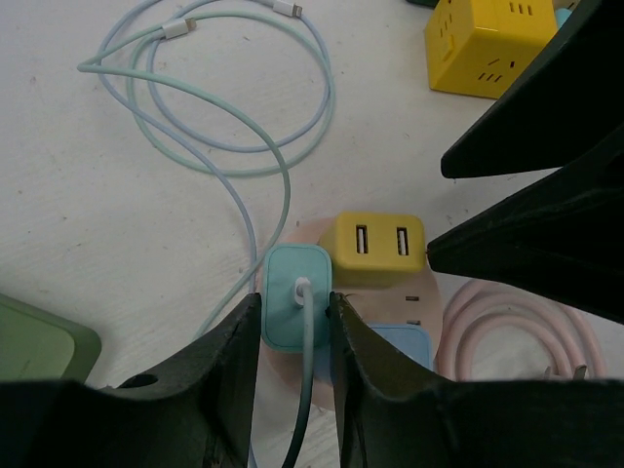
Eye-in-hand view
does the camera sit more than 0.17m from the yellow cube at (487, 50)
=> yes
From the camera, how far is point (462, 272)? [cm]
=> 14.5cm
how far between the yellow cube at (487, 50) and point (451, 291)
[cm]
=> 15.2cm
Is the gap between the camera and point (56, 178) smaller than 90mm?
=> no
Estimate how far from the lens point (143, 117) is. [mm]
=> 226mm
